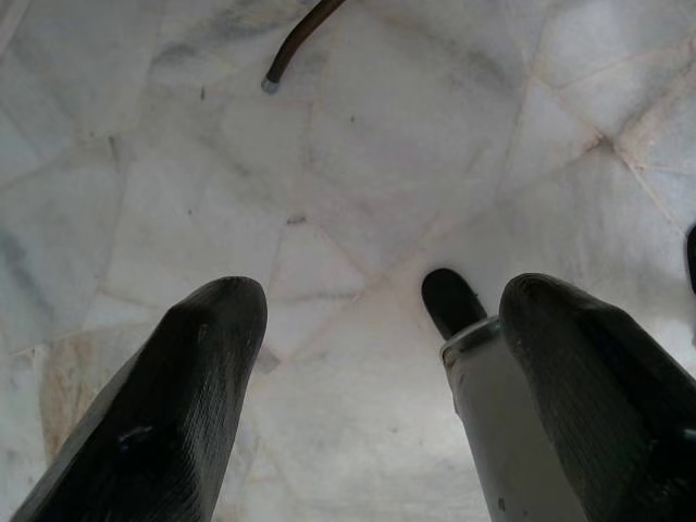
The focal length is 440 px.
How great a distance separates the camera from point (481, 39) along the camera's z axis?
0.638 metres

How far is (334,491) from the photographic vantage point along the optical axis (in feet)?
2.256

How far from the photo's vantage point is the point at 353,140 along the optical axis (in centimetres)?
67.2

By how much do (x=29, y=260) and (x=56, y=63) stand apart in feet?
1.249

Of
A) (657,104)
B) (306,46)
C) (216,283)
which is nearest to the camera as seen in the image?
(216,283)

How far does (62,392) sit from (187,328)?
3.050 feet

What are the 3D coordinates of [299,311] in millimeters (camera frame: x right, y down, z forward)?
(-81, 80, 691)

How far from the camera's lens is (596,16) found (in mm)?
612

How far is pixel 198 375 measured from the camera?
6.2cm

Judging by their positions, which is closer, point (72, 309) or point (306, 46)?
point (306, 46)

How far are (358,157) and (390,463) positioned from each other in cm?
46.7

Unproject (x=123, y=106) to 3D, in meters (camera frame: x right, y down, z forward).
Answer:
(-0.416, -0.281, 0.803)

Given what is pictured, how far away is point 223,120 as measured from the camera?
0.725m

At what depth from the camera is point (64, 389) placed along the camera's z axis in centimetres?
81.1

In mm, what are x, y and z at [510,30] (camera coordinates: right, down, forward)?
(228, -329, 632)

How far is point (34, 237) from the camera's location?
84.4cm

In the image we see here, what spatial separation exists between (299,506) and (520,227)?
0.548m

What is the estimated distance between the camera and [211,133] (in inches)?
28.81

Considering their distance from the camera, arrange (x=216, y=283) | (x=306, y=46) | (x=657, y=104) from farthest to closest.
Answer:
(x=306, y=46) > (x=657, y=104) > (x=216, y=283)

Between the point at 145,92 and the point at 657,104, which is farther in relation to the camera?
the point at 145,92

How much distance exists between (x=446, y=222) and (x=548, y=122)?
19.9 cm

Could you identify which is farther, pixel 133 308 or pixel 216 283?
pixel 133 308

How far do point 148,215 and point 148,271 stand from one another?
97mm
